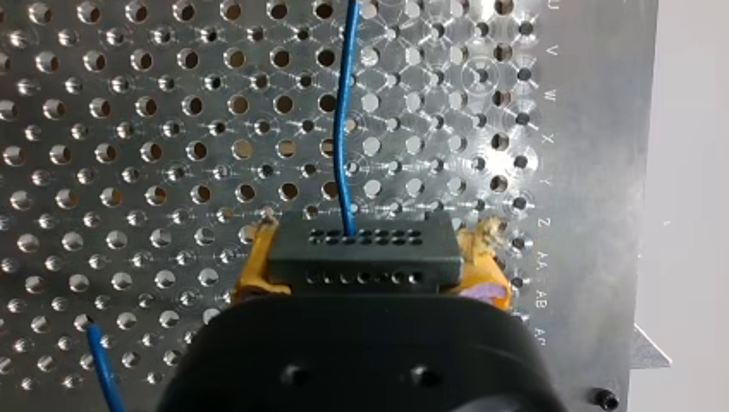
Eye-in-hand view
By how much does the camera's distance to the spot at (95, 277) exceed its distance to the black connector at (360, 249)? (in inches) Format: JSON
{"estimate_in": 5.2}
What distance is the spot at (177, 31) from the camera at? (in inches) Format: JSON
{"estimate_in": 8.9}
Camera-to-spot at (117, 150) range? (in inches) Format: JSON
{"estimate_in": 9.2}
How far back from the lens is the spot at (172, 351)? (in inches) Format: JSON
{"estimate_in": 10.0}
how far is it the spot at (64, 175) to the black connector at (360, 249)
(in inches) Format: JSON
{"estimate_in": 7.2}
